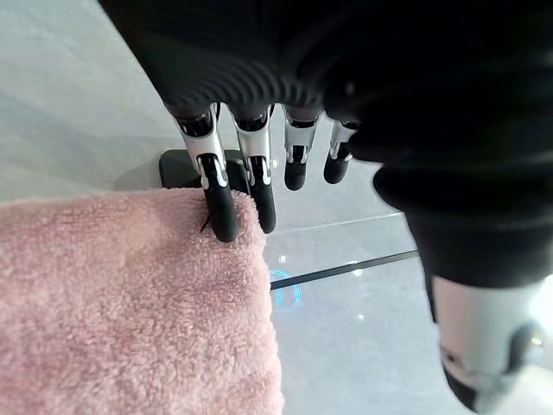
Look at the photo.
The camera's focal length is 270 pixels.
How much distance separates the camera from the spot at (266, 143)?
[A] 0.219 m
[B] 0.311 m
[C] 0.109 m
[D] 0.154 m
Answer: [D] 0.154 m
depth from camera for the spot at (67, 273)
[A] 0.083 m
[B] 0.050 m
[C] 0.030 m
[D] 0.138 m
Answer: [D] 0.138 m
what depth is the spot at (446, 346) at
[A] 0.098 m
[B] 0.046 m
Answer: [A] 0.098 m
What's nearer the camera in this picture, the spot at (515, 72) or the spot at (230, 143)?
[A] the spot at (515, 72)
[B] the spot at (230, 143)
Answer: [A] the spot at (515, 72)
